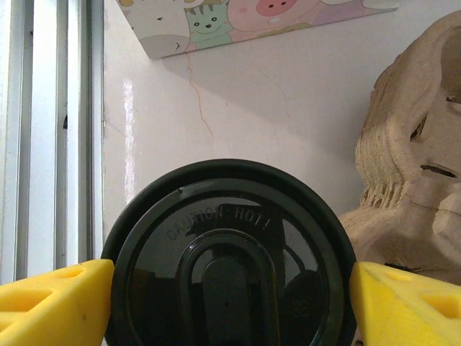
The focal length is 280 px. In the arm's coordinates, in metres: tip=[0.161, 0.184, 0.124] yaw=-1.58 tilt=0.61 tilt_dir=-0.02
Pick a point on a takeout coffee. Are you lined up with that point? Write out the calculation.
Takeout coffee: pixel (227, 245)
Going straight down, the gripper lands at: (233, 274)
Gap right in the picture ~ -0.002 m
Gap up in the picture ~ 0.011 m
Picture right, in the arm's axes = (cos(yaw), sin(yaw)) = (cos(-1.58), sin(-1.58)) = (-0.009, -1.000)
Picture up, in the arm's axes = (-sin(yaw), cos(yaw)) = (1.000, -0.009)
Move = gap right * picture right + gap up * picture up = -0.002 * (-0.009, -1.000) + 0.011 * (1.000, -0.009) = (0.011, 0.002) m
New position = tip + move = (0.161, 0.184) + (0.011, 0.002) = (0.172, 0.186) m
Length of the move = sqrt(0.011**2 + 0.002**2) = 0.011 m
Lined up (within 0.02 m)? 0.011 < 0.02, so yes
